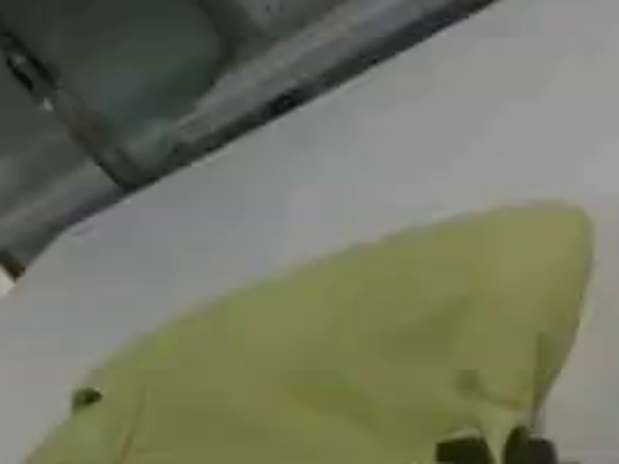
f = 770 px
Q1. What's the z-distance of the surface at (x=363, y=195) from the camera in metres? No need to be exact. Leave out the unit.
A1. 0.44

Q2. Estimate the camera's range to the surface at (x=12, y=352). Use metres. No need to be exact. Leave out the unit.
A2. 0.63

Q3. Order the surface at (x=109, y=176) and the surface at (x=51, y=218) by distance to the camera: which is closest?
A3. surface at (x=109, y=176)

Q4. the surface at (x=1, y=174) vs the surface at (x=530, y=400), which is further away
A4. surface at (x=1, y=174)

